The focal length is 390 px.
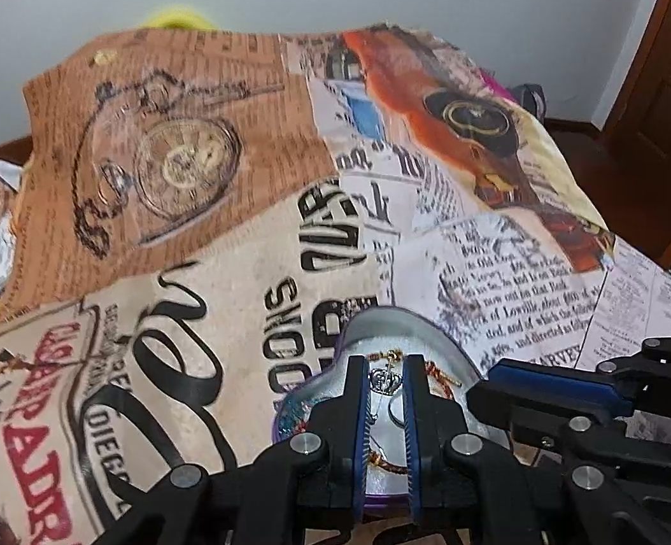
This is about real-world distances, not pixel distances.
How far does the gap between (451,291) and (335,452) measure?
179 mm

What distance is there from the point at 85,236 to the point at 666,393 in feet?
1.57

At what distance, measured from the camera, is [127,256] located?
36.1 cm

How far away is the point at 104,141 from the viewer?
373 mm

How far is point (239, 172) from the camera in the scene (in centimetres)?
39.6

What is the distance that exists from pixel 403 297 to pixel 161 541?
0.20m

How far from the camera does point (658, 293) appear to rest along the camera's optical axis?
24.4 centimetres

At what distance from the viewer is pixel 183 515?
2.31 inches

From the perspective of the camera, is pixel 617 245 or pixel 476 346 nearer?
pixel 476 346

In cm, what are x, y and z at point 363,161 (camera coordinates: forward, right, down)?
(34.9, 2.5, -10.2)

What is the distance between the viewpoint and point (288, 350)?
0.20 meters

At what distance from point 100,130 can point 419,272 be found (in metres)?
0.39

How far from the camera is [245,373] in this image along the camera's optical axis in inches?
8.04

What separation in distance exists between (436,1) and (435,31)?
12.7cm

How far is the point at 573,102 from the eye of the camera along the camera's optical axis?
1.65 meters

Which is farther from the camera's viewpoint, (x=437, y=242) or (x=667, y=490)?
(x=437, y=242)

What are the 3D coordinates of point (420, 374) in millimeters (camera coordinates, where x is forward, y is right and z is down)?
(106, 24, 29)

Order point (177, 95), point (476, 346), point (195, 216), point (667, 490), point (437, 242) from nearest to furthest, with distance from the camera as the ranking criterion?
1. point (667, 490)
2. point (476, 346)
3. point (437, 242)
4. point (195, 216)
5. point (177, 95)

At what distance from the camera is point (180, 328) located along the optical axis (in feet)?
0.73

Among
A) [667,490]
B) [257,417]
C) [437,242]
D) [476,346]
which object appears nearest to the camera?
[667,490]

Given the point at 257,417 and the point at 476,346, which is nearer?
the point at 257,417

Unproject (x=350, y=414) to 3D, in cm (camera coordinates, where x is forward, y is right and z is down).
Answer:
(9.1, 0.3, 3.5)

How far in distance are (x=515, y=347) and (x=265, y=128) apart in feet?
1.10
